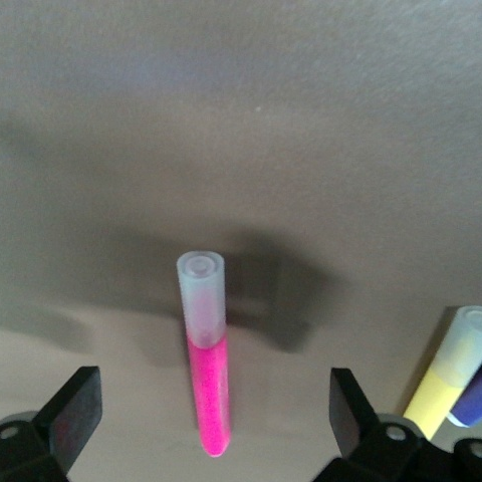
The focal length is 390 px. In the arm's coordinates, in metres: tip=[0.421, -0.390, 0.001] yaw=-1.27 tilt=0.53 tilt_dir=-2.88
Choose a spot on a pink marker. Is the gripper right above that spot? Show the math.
Pink marker: pixel (205, 351)
Where the gripper would land: (215, 391)
Offset right in the image ≈ -0.002 m
Offset up in the image ≈ 0.029 m
Image right, in the arm's axes = (cos(yaw), sin(yaw)) = (cos(-1.27), sin(-1.27)) = (0.296, -0.955)
Image up, in the arm's axes = (-sin(yaw), cos(yaw)) = (0.955, 0.296)
Move = offset right × image right + offset up × image up = -0.002 × (0.296, -0.955) + 0.029 × (0.955, 0.296) = (0.027, 0.010) m
Goal = tip + move = (0.421, -0.390) + (0.027, 0.010) = (0.448, -0.380) m
Length of the move = √(0.027² + 0.010²) = 0.029 m
Lined up (within 0.02 m)? 0.029 ≥ 0.02, so no
